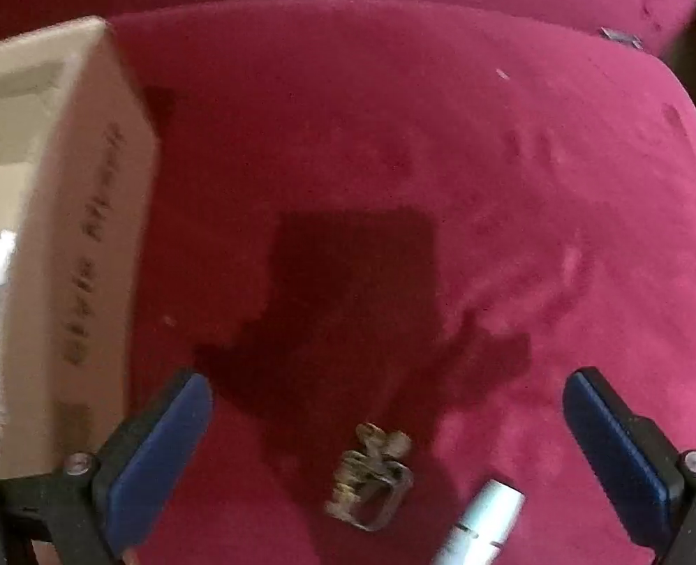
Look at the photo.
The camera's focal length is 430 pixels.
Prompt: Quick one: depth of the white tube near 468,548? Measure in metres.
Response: about 0.191 metres

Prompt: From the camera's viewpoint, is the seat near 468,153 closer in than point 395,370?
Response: no

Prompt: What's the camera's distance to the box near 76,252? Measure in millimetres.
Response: about 175 millimetres

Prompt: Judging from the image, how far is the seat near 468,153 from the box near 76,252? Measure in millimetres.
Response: about 242 millimetres

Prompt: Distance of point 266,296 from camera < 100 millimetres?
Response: no

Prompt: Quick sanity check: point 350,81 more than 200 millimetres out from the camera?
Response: yes

